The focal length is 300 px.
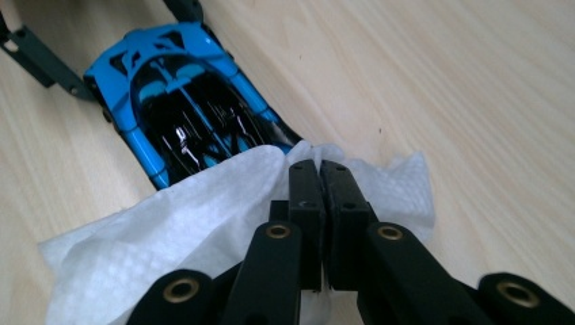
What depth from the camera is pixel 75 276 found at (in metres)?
0.101

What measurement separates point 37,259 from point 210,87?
0.359 feet

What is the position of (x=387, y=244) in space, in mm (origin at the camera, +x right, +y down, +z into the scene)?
(22, 18, 63)

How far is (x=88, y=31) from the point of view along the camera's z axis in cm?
18.0

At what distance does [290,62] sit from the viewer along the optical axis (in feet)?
0.585

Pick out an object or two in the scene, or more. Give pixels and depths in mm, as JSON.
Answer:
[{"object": "white wipe", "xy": [168, 237], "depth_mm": 102}, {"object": "blue toy car", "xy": [183, 95], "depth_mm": 140}]

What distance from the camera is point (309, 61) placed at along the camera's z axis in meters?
0.179

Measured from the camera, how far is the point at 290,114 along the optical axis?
6.48 inches

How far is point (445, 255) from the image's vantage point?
0.139 metres

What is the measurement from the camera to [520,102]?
0.574 ft

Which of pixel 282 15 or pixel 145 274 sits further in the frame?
pixel 282 15

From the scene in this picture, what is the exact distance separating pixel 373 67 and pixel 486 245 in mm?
115

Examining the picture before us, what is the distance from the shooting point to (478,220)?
14.6 cm

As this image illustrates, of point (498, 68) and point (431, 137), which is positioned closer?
point (431, 137)

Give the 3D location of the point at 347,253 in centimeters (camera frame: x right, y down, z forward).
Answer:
(1.5, 2.2, 7.1)

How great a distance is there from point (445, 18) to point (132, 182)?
22.1cm

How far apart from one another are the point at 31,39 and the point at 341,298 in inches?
6.76

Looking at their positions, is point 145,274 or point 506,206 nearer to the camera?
point 145,274
